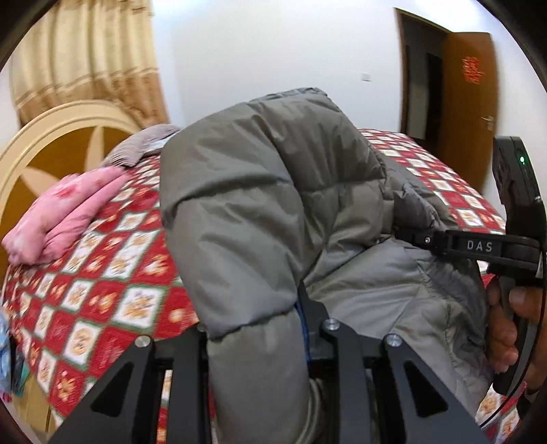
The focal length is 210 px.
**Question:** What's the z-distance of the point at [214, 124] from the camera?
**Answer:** 10.0 centimeters.

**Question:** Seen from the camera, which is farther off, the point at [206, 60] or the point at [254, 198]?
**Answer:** The point at [206, 60].

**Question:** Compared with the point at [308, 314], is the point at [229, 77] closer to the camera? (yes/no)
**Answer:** No.

